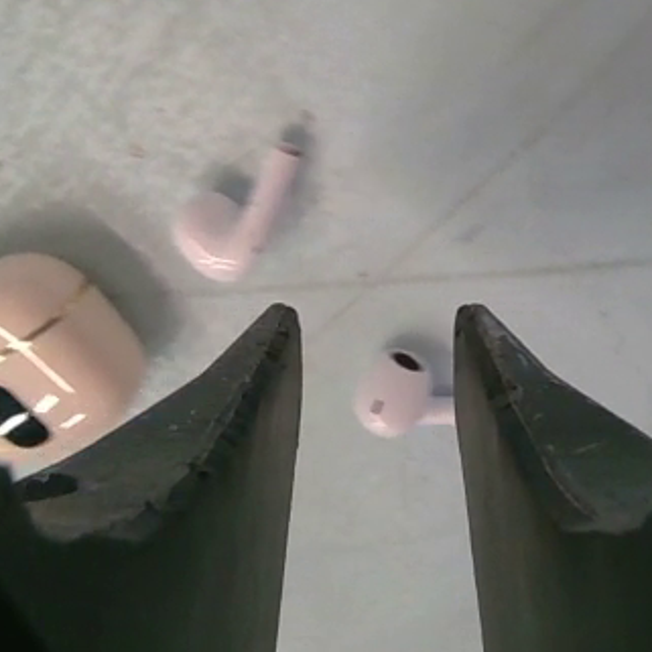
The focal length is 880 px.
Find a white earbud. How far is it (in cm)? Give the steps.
Pixel: (222, 228)
Edges: (191, 262), (299, 154)
Size in the image = sqrt((299 - 191)**2 + (262 - 154)**2) = 153 px
Actual size ~ 3.0 cm
Distance from the camera = focal length * actual size / size in the image = 880 * 3.0 / 153 = 17.3 cm
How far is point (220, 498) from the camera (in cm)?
8.6
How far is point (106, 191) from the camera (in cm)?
18.2
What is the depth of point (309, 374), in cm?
19.8
